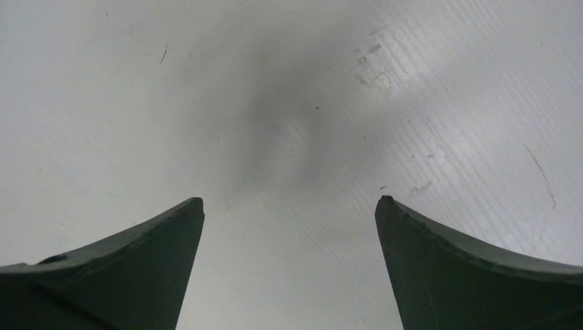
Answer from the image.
How far is the bare table at (276, 102) from where the picture was taken? Answer in centimetres.
Answer:
20.1
How far is the point at (302, 139) from where the picture was taken? Answer in centimetres.
Answer:
20.6
How far is the point at (120, 83) from where the picture was taken? Answer in centimetres.
Answer:
21.7
How far is the point at (414, 292) from where the picture was taken? Answer in centimetres.
Answer:
10.4
